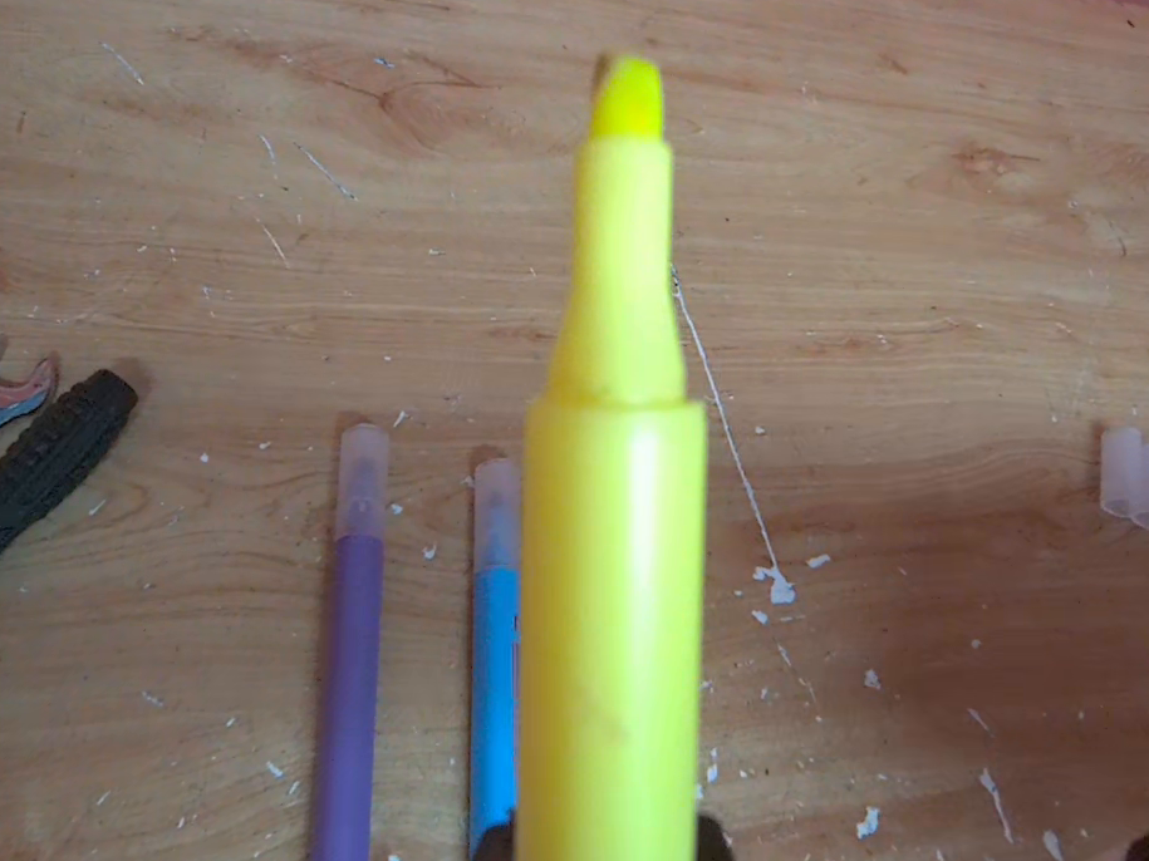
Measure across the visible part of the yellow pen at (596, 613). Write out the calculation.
True size ~ 1.4 cm
Opposite edges: (521, 611), (700, 617)
Size in pixels = sqrt((700 - 521)**2 + (617 - 611)**2) = 179 px
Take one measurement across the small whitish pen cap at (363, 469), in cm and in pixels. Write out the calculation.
True size ~ 3.5 cm
Opposite edges: (359, 535), (366, 425)
Size in pixels = sqrt((366 - 359)**2 + (535 - 425)**2) = 110 px
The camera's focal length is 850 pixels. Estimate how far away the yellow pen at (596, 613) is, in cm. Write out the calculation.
Depth = focal length * true size / size in pixels = 850 * 1.4 / 179 = 6.6 cm
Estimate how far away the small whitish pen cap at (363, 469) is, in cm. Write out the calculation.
Depth = focal length * true size / size in pixels = 850 * 3.5 / 110 = 27.0 cm
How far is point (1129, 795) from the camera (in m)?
0.316
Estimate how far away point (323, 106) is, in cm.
35.5
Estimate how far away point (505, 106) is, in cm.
38.3
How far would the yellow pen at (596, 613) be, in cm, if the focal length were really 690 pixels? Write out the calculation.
Depth = focal length * true size / size in pixels = 690 * 1.4 / 179 = 5.4 cm
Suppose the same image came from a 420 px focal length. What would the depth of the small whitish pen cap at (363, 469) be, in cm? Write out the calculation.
Depth = focal length * true size / size in pixels = 420 * 3.5 / 110 = 13.4 cm
